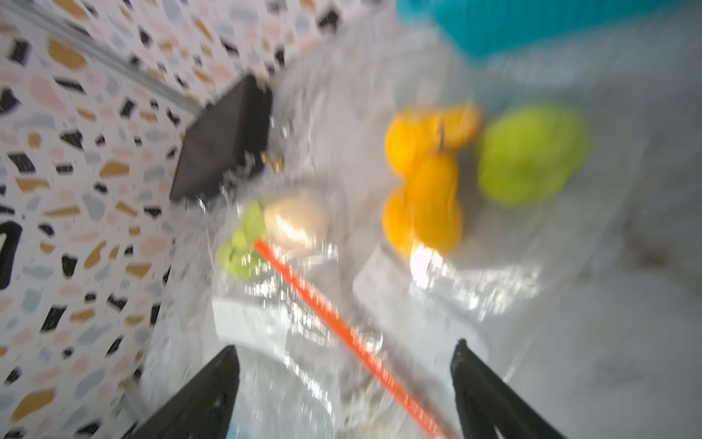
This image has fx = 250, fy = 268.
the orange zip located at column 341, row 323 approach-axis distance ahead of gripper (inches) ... 4.9
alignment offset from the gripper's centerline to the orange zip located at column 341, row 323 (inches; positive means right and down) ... [-0.3, 4.8]
